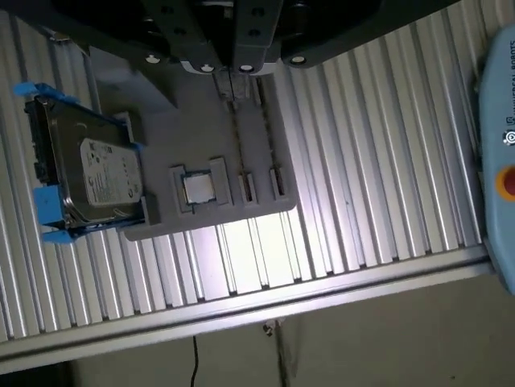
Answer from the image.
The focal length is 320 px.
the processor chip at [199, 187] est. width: 3.1 centimetres
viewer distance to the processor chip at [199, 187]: 36.6 centimetres
